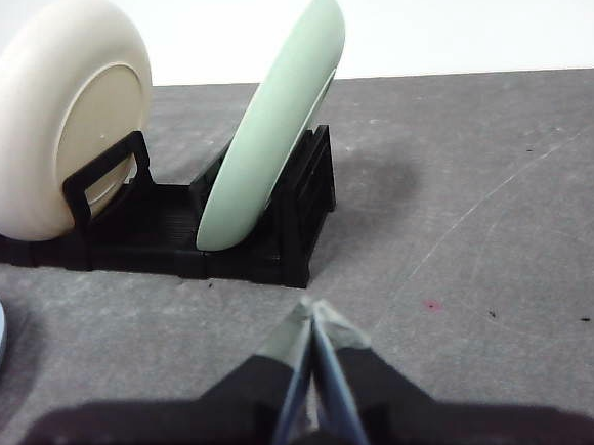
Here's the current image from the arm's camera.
closer one? point (159,13) / point (526,227)
A: point (159,13) B: point (526,227)
B
Work out which of point (527,261) and point (560,345) is closer to the camera.
A: point (560,345) B: point (527,261)
A
Quick one: point (443,192) or point (571,336), which is farther out from the camera?
A: point (571,336) B: point (443,192)
B
How far are point (560,345) and point (443,192) from each other?
A: 185 mm B: 89 mm
A
